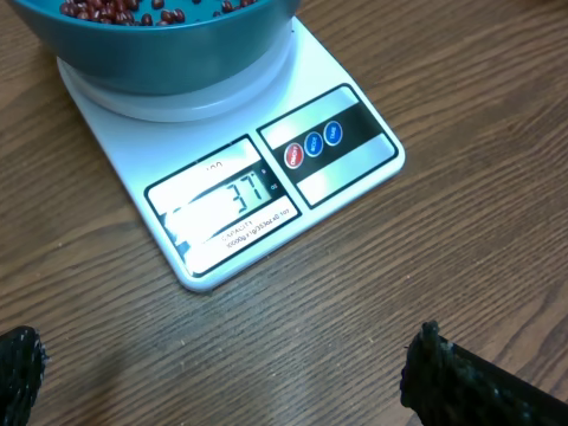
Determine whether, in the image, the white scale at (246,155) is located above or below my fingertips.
Above.
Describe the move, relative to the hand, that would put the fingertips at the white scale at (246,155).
Right: 1cm, up: 1cm and forward: 14cm.
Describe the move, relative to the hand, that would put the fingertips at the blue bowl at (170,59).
Left: 2cm, up: 6cm and forward: 10cm.
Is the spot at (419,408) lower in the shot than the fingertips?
Yes.
